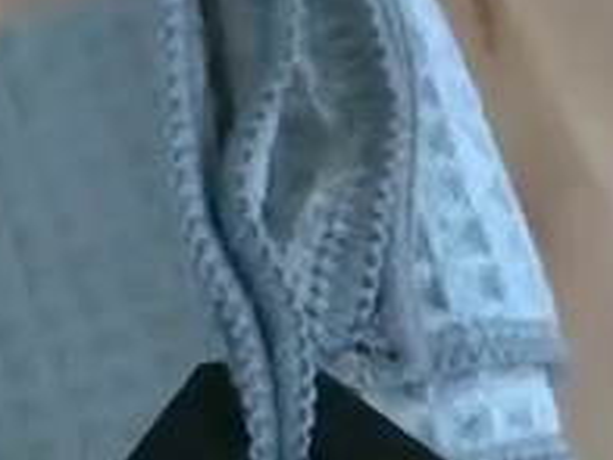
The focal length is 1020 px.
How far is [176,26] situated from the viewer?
0.353 ft

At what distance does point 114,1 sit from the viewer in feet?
0.575

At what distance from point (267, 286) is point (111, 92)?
0.259ft

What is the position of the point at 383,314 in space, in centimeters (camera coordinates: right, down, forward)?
(0.7, 0.9, 10.5)

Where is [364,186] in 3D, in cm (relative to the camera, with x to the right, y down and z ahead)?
(0.6, -0.4, 10.6)

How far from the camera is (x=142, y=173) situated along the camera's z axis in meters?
0.153

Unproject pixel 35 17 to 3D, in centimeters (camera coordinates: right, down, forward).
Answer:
(-4.8, -3.8, 17.7)

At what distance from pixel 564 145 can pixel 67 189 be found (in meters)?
0.077

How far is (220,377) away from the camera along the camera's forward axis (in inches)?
3.89

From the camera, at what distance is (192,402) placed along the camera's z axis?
0.093 meters

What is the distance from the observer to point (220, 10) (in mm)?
110

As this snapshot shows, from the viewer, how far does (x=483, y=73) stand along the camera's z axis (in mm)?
169

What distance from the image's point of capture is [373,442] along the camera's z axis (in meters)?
0.084

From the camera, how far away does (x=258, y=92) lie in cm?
10.5
